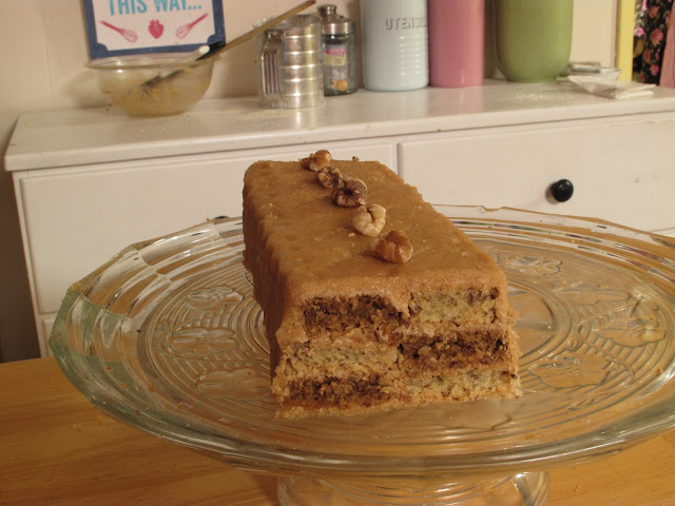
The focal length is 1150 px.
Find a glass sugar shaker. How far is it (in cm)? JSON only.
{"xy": [338, 52], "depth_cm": 209.9}
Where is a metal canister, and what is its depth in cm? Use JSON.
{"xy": [291, 64], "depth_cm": 197.8}
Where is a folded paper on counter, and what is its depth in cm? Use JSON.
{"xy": [612, 86], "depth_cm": 200.3}
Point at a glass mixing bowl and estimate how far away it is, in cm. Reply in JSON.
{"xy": [153, 82], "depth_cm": 193.8}
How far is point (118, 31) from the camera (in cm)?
207.7
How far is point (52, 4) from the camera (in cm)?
204.5
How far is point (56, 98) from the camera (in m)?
2.105
